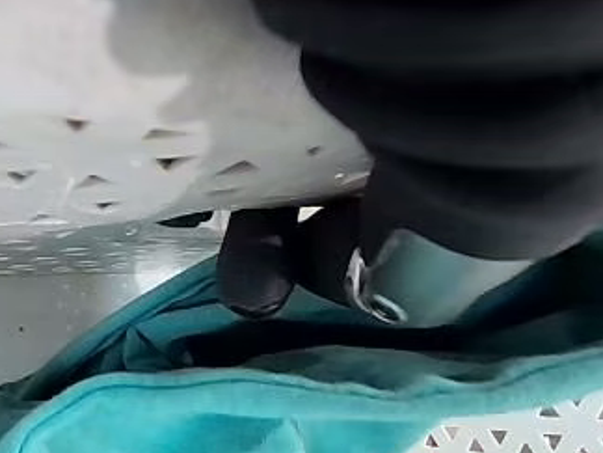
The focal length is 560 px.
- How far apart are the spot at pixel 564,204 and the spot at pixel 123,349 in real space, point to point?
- Approx. 10.8 centimeters.
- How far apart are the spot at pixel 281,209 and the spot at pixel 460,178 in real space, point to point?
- Approx. 6.1 centimeters.
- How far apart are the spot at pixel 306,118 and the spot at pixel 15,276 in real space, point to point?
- Approx. 17.2 centimeters.
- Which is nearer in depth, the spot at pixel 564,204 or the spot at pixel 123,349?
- The spot at pixel 564,204.
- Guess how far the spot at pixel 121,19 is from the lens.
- Approx. 6.4 centimeters.
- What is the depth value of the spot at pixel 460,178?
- Approx. 8.2 centimeters.
